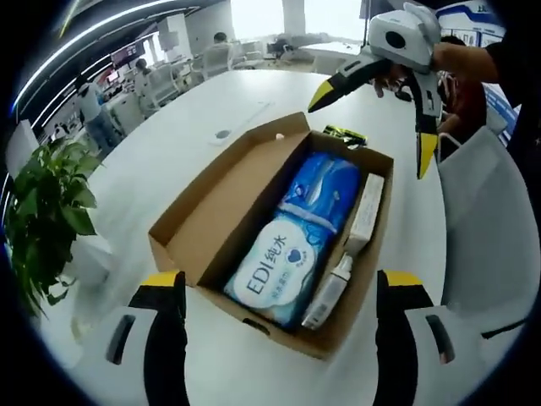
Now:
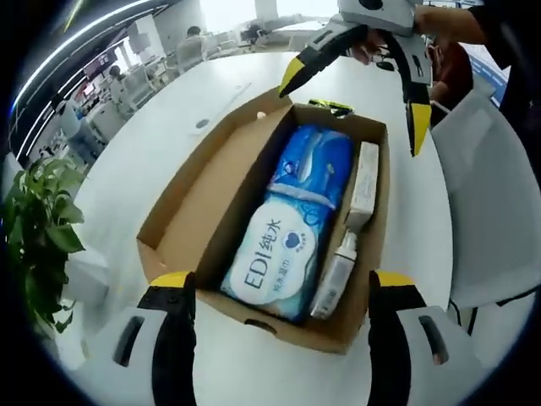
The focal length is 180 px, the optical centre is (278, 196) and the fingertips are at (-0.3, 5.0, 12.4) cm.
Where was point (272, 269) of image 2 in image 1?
[273, 278]
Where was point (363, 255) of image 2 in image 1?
[356, 276]
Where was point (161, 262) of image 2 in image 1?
[169, 259]
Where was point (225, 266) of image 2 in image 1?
[230, 270]
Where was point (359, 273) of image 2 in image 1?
[350, 292]
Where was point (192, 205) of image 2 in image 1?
[205, 212]
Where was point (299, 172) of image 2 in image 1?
[308, 196]
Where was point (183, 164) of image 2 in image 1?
[201, 172]
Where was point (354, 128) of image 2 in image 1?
[364, 160]
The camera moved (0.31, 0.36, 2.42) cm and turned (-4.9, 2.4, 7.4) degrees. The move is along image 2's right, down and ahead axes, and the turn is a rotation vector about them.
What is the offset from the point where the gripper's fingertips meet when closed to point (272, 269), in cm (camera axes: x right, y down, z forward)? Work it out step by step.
In image 1: (273, 278)
Lens distortion: small
With the camera's turn undone = (273, 278) rotated by (4.9, -2.4, -7.4) degrees = (275, 261)
Shift in y = 261 - 269 = -8 px, too small to triangulate
Estimated depth ≈ 16.5 cm
Right of the camera ≈ -0.5 cm
Down from the camera ≈ 7.1 cm
Offset = (right, down, depth) - fingertips = (-0.5, 7.1, 16.5) - (-0.3, 5.0, 12.4) = (-0.2, 2.1, 4.1) cm
Between the fingers? no
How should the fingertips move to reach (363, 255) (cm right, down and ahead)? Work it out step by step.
In image 1: (356, 276)
Lens distortion: too large to triangulate
Estimated depth ≈ 17.8 cm
Right of the camera ≈ 9.5 cm
Down from the camera ≈ 6.5 cm
Offset = (right, down, depth) - fingertips = (9.5, 6.5, 17.8) - (-0.3, 5.0, 12.4) = (9.8, 1.5, 5.4) cm
Between the fingers? no
